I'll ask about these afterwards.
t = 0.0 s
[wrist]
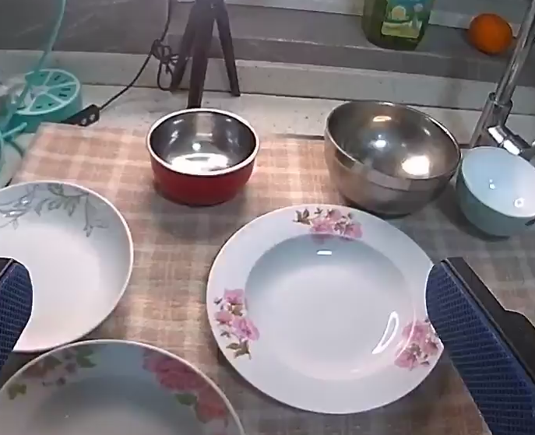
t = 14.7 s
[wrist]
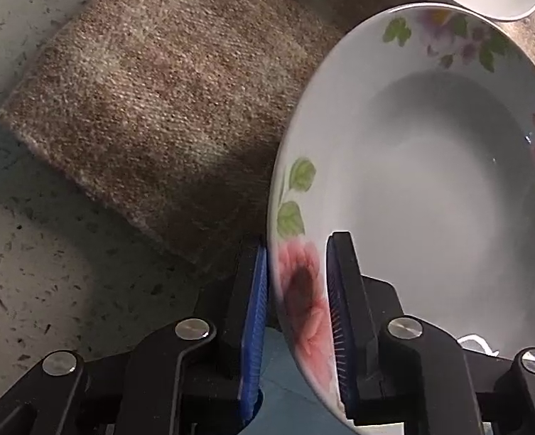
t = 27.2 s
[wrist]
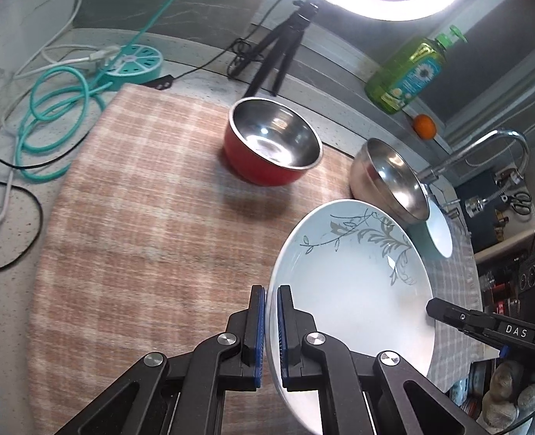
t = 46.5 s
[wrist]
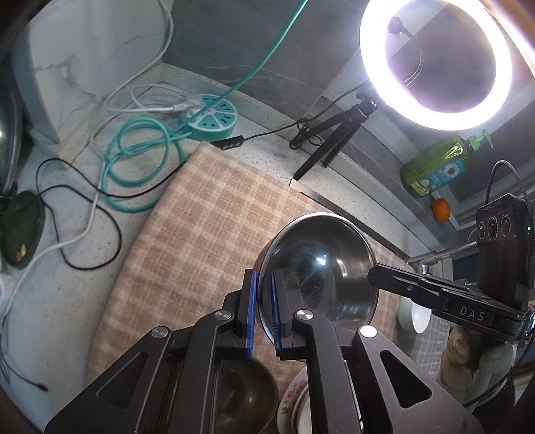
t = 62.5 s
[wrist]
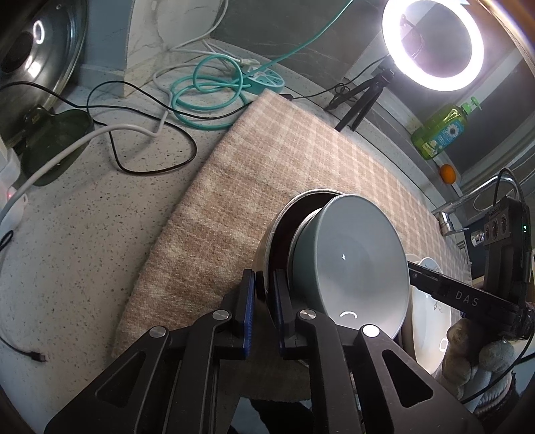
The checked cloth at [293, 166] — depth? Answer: approximately 26.1cm
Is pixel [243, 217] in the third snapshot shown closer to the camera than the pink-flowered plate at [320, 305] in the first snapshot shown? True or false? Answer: true
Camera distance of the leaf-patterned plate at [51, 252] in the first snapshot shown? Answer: approximately 40.8cm
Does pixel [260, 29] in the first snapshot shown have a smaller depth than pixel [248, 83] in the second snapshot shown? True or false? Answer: false
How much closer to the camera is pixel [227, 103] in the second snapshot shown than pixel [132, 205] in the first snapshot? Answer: 31.8cm
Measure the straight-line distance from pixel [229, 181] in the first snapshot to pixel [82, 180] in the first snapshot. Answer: approximately 16.2cm
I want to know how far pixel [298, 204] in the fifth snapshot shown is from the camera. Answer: approximately 14.3cm
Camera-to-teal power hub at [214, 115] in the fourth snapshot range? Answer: approximately 34.1cm
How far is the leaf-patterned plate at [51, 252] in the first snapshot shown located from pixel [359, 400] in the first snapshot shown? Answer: approximately 29.2cm
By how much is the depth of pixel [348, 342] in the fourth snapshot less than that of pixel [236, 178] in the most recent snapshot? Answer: 15.4cm
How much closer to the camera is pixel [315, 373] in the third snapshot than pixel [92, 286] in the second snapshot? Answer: 8.6cm
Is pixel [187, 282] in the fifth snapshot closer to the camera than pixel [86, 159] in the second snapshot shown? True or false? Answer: false
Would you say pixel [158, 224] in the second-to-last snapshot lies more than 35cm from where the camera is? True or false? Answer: false
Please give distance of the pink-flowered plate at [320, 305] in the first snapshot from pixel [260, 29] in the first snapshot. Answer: approximately 42.9cm
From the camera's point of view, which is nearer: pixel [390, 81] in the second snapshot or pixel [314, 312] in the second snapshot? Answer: pixel [314, 312] in the second snapshot
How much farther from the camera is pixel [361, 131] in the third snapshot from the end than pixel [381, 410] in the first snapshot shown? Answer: 15.7cm
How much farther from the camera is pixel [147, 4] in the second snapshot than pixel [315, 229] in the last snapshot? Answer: 2.1cm
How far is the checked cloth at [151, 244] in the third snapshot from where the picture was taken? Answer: approximately 18.8cm
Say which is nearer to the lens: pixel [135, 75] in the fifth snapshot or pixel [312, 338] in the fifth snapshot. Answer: pixel [312, 338] in the fifth snapshot
